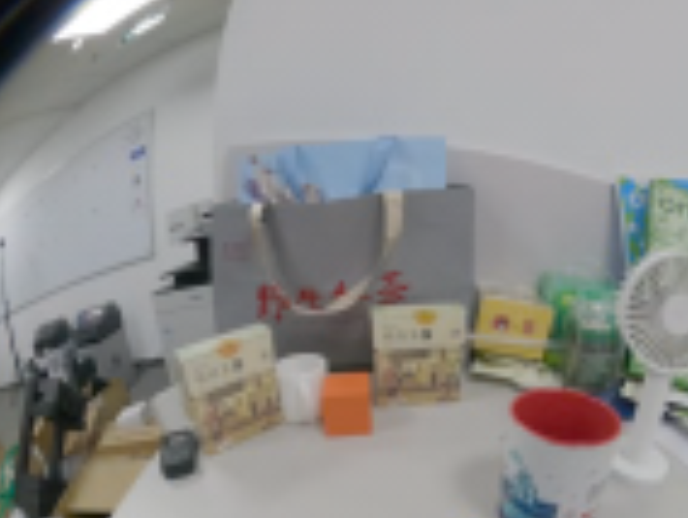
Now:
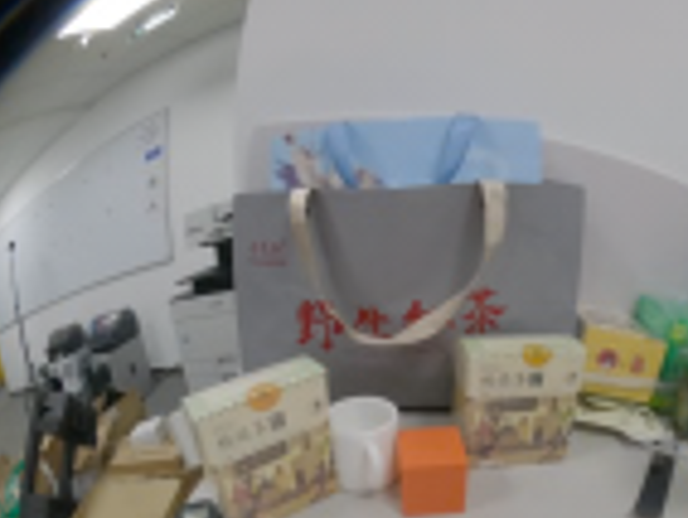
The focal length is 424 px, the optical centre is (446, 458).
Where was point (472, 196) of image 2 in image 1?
[378, 203]
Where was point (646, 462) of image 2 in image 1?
hidden
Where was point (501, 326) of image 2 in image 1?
[407, 299]
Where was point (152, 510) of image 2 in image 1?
hidden
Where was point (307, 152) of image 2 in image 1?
[267, 170]
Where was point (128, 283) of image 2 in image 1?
[113, 278]
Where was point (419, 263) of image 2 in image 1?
[341, 254]
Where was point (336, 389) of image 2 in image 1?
[283, 348]
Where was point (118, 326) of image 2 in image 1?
[103, 320]
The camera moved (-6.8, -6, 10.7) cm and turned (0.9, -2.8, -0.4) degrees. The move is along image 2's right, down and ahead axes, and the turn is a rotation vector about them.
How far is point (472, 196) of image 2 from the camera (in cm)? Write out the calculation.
Match in image 1: (378, 203)
Lens distortion: too large to triangulate
Estimated depth ≈ 27.0 cm
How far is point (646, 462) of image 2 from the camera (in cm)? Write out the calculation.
Match in image 1: hidden, so can't triangulate
Estimated depth ≈ 37.8 cm
